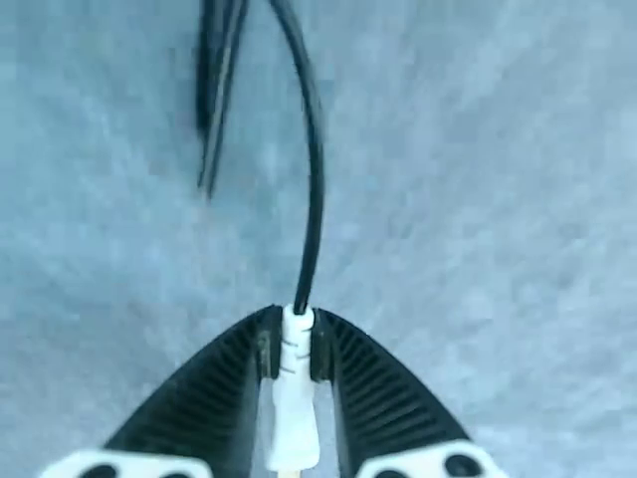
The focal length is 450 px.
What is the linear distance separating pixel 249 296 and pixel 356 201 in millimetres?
53

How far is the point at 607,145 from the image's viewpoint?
149 mm

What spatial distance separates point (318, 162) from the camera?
136 mm

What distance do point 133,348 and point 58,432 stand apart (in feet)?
0.17

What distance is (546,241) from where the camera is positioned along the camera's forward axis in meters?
0.16

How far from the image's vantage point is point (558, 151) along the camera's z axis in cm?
15.0

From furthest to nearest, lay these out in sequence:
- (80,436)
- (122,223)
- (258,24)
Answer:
(80,436) → (122,223) → (258,24)

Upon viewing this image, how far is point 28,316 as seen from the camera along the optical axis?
0.17m

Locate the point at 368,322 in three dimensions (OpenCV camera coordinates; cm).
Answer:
(1.4, 3.1, 16.9)

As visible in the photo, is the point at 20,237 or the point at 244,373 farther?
the point at 20,237

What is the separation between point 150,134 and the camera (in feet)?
0.48

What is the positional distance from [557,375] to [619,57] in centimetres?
11.8

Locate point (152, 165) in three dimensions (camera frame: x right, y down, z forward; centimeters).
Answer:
(-5.9, -2.4, 14.8)

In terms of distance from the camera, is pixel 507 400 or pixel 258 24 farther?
pixel 507 400

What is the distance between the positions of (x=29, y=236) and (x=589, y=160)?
0.19m

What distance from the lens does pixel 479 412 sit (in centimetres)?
18.3

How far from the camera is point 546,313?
17.0cm

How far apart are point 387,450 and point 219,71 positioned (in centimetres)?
11.6

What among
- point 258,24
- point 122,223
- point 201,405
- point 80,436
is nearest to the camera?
point 201,405

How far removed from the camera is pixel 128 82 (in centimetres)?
13.9

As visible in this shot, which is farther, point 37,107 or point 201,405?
point 37,107

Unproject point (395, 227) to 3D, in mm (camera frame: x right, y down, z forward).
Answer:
(23, -4, 157)

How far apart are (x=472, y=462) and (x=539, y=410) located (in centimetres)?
12.9
